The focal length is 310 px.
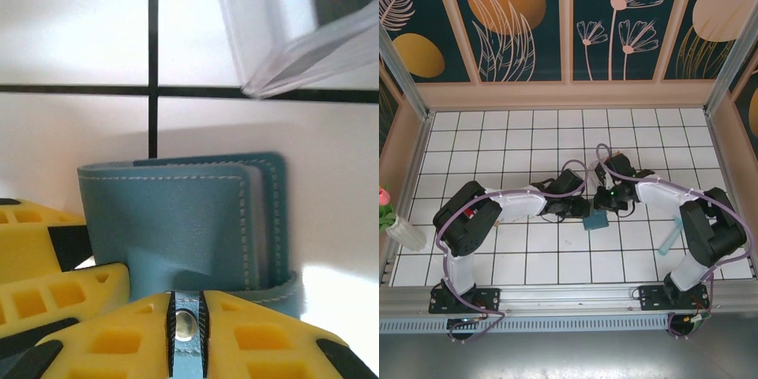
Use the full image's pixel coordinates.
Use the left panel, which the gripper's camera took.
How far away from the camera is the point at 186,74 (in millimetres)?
108

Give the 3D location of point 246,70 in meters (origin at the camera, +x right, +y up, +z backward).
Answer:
(0.018, 0.038, -0.100)

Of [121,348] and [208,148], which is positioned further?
[208,148]

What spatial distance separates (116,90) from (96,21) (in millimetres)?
27

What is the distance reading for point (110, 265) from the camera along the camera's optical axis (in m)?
0.117

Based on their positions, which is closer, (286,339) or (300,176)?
(286,339)

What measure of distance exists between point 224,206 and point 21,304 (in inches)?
2.66

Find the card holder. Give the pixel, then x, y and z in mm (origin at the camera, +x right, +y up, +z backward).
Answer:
(181, 229), at (-3, -13, -105)

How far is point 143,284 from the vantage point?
0.387 ft

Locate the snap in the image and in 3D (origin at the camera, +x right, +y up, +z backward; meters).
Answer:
[185,325], at (-0.002, -0.047, -0.106)

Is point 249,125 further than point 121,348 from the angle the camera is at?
Yes

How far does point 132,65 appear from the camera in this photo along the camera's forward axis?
0.116 meters

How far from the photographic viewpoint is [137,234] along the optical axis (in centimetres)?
11.4

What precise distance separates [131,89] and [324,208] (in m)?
0.081

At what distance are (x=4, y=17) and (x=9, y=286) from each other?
0.117 metres

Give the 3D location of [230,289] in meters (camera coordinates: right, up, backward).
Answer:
(0.013, -0.033, -0.102)

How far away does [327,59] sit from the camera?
0.090 metres

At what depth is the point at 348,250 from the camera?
0.332 feet

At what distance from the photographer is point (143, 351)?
0.060 meters
